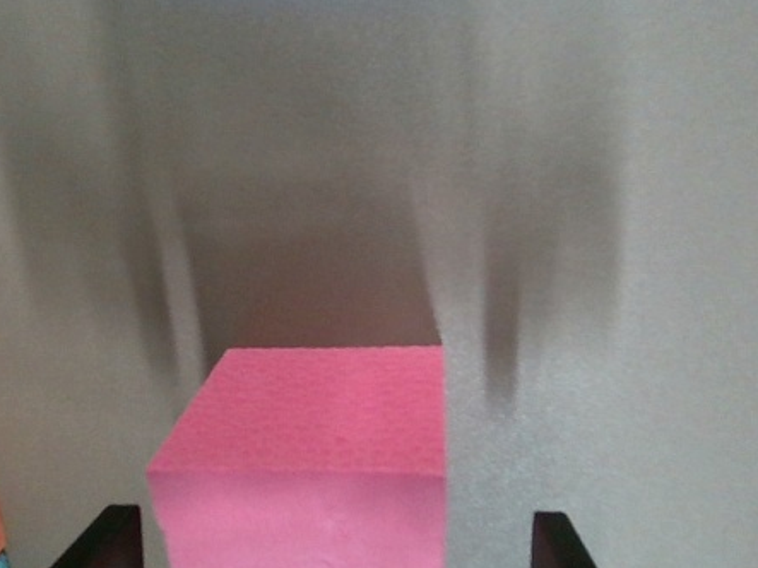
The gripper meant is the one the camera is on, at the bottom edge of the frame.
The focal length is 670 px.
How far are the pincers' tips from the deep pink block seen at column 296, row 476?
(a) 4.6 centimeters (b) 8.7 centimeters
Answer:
a
